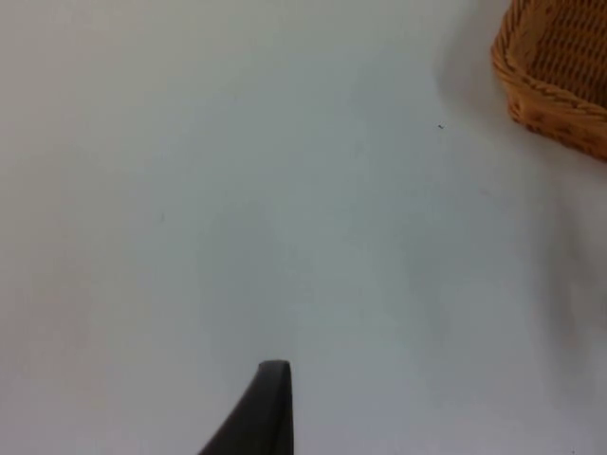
1. How far is the basket seen at (560, 71) to the spot at pixel (213, 236)?
Approximately 290 mm
2. What's the straight distance from the spot at pixel (228, 315) over to the spot at pixel (414, 52)?
Approximately 254 mm
3. Can you tell how far the basket seen at (560, 71) is from the camera?
Approximately 447 mm
